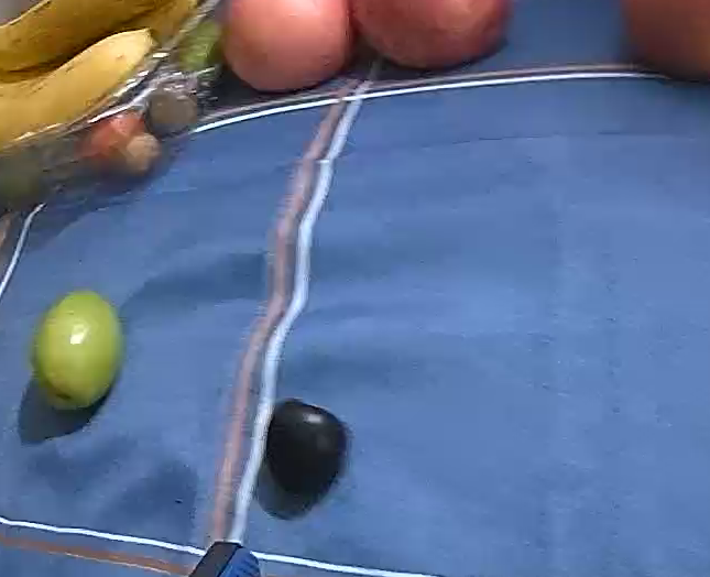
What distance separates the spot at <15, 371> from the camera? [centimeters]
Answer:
Approx. 29.7 cm.
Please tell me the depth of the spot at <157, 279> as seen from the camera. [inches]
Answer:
Approx. 11.5 in.
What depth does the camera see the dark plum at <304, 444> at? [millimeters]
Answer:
Approx. 201 mm.
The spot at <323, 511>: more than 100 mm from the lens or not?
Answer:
Yes.
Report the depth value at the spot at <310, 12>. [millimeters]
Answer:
Approx. 321 mm.
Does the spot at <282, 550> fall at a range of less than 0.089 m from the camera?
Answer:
No.
